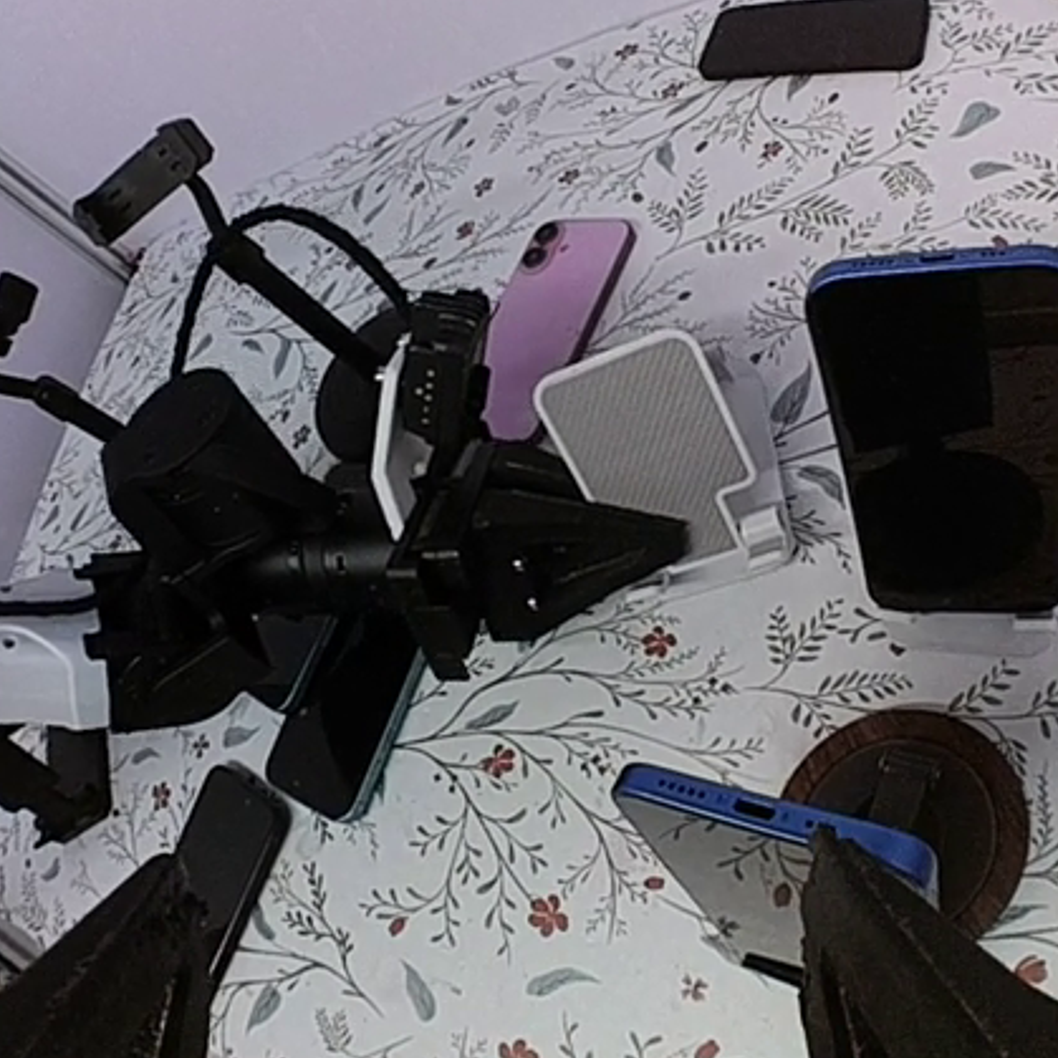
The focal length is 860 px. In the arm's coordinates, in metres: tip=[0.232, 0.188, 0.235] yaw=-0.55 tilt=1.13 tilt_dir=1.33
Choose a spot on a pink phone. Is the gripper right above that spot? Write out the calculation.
Pink phone: at (551, 301)
Going straight down, the gripper lands at: (860, 916)
Offset right in the image ≈ -0.099 m
Offset up in the image ≈ 0.331 m
Image right, in the arm's axes = (cos(yaw), sin(yaw)) = (cos(-0.55), sin(-0.55)) = (0.853, -0.523)
Image up, in the arm's axes = (-sin(yaw), cos(yaw)) = (0.523, 0.853)
Move = offset right · image right + offset up · image up = -0.099 · (0.853, -0.523) + 0.331 · (0.523, 0.853) = (0.089, 0.334) m
Target = tip + move = (0.232, 0.188) + (0.089, 0.334) = (0.321, 0.522) m
Distance to move = √(0.089² + 0.334²) = 0.346 m
Lined up (within 0.02 m)? 0.346 ≥ 0.02, so no
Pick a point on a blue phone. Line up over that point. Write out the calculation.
Blue phone: at (950, 349)
Going straight down, the gripper lands at: (860, 916)
Offset right in the image ≈ 0.075 m
Offset up in the image ≈ 0.119 m
Image right, in the arm's axes = (cos(yaw), sin(yaw)) = (cos(-0.55), sin(-0.55)) = (0.853, -0.523)
Image up, in the arm's axes = (-sin(yaw), cos(yaw)) = (0.523, 0.853)
Move = offset right · image right + offset up · image up = 0.075 · (0.853, -0.523) + 0.119 · (0.523, 0.853) = (0.126, 0.062) m
Target = tip + move = (0.232, 0.188) + (0.126, 0.062) = (0.358, 0.250) m
Distance to move = √(0.126² + 0.062²) = 0.140 m
Already lined up (within 0.02 m)? 0.140 ≥ 0.02, so no
